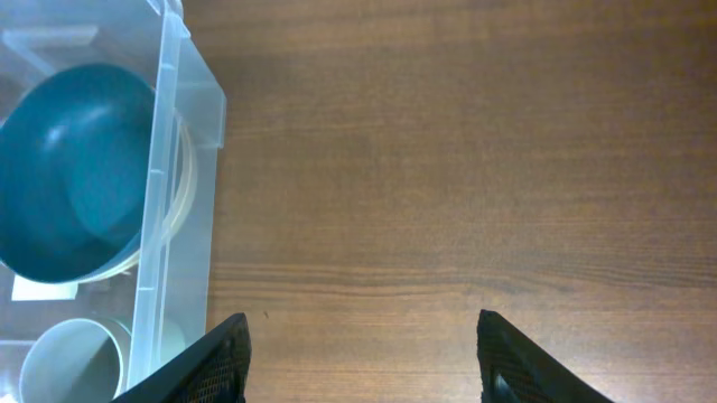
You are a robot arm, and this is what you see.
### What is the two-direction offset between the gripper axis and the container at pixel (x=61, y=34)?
265 millimeters left and 73 millimeters up

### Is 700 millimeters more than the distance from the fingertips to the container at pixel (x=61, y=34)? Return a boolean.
True

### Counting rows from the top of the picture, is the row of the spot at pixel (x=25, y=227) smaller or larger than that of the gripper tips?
Smaller

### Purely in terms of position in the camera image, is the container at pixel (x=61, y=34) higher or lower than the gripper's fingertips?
Higher

